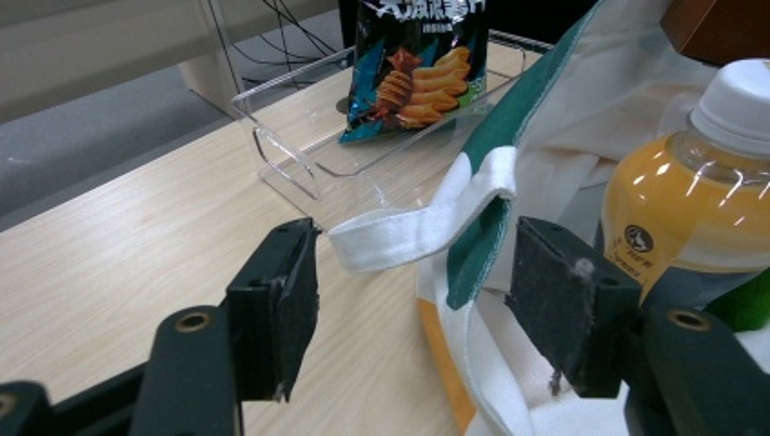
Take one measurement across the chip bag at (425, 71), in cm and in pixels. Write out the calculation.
Actual size ≈ 11.8 cm
Edge pixels: (355, 71), (485, 71)
Size in pixels = 485 - 355 = 130 px
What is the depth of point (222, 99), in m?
1.708
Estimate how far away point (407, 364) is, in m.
0.235
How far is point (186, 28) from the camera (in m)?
1.355
